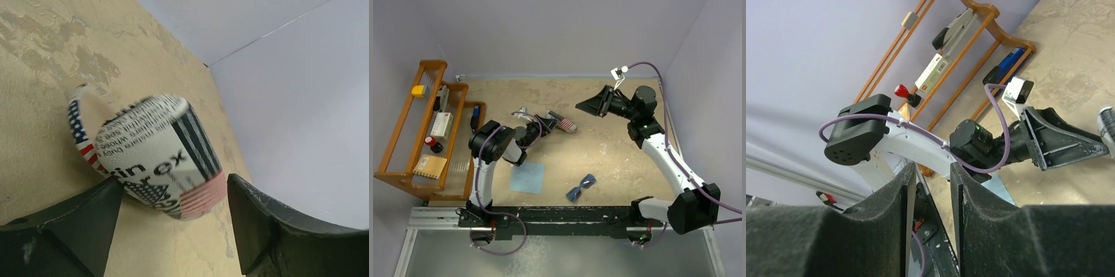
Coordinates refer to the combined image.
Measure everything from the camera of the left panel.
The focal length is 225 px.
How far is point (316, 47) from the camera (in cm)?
66.3
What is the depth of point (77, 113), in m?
0.13
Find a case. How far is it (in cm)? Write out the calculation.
Location: (156, 153)
Edges: (121, 183), (183, 98)
Size in the image = √((183 - 121)² + (183 - 98)²) = 105 px
True size ≈ 6.0 cm
Distance from the camera = focal length × true size / size in the image = 225 × 6.0 / 105 = 12.9 cm
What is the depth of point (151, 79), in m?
0.33
